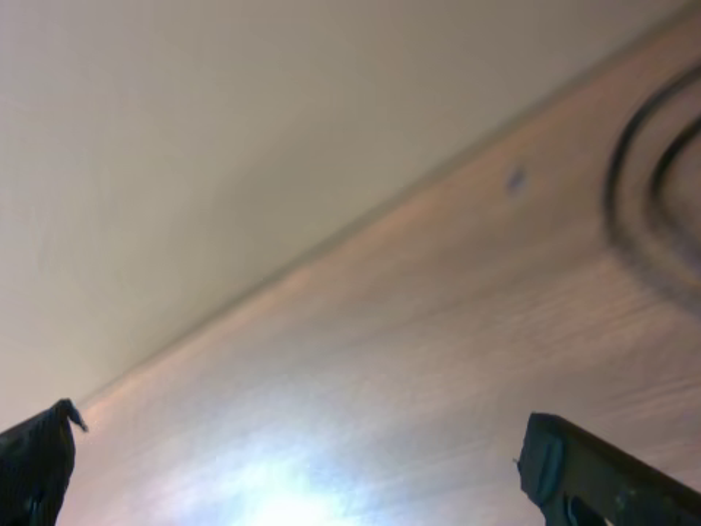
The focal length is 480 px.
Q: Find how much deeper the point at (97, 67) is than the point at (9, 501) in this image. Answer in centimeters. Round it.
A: 19 centimetres
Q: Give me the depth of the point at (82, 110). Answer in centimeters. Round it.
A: 27 centimetres
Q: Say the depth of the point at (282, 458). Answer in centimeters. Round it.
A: 42 centimetres
